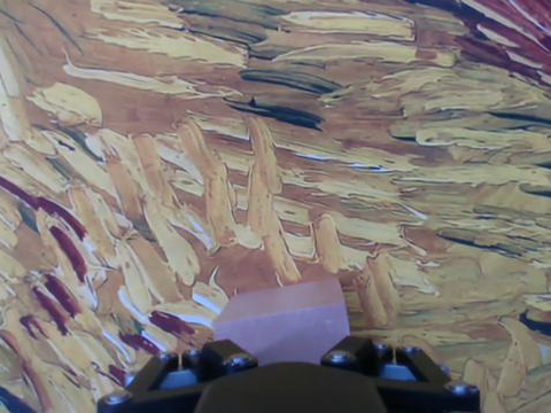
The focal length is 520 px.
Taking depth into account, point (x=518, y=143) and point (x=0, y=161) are 11.0 in apart.
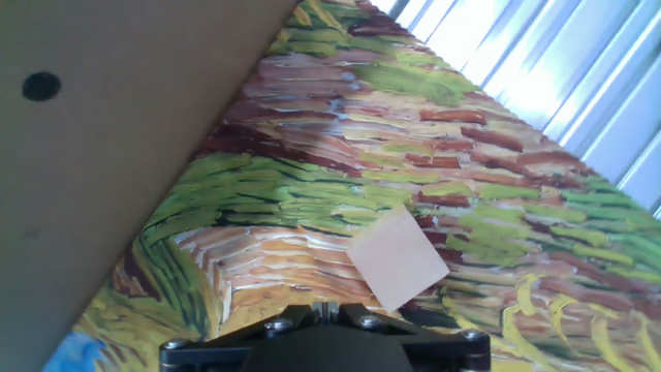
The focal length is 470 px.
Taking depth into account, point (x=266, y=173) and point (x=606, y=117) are 11.8 in apart.
